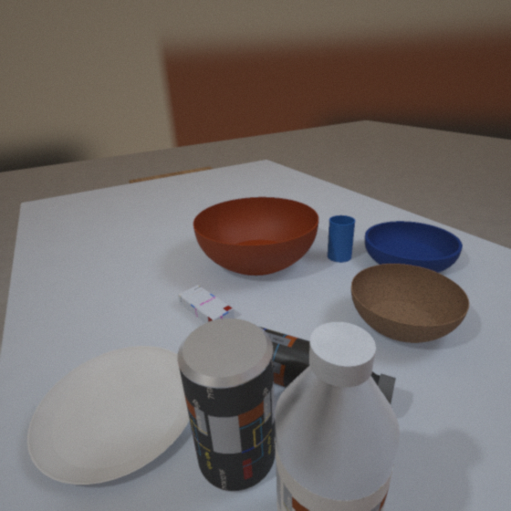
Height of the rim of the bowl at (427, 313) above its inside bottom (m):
0.044
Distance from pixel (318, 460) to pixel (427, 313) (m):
0.342
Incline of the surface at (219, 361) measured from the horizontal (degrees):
0
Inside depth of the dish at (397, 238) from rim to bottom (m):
0.031
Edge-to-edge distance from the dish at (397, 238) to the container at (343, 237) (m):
0.019
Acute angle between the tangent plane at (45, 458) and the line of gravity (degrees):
64
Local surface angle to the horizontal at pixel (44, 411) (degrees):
28
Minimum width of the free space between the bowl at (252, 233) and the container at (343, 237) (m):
0.018
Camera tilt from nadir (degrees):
62
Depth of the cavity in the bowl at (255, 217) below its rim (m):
0.070
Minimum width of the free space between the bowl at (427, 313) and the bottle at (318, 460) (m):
0.163
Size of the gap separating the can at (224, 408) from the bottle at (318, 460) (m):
0.022
